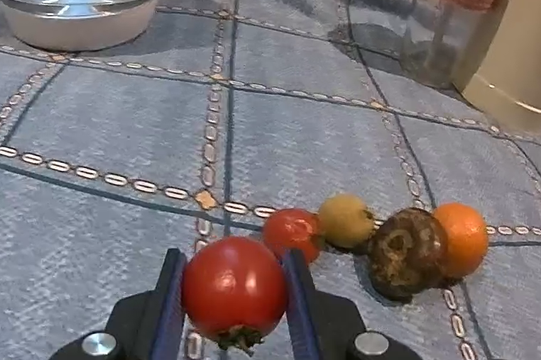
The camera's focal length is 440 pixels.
Operator: What depth does the camera see the red tomato at (x=233, y=288) at? (in m)
Robot: 0.105
Operator: Before I do anything, I need to know how wide the red tomato at (x=233, y=288) is. (in m)
Robot: 0.028
Operator: What's the spatial distance between the yellow-green fruit at (x=343, y=217) and the orange at (x=466, y=230)? (in m)
Robot: 0.063
Operator: Tell me the distance from the viewpoint to the yellow-green fruit at (x=343, y=217). (in m)
Robot: 0.206
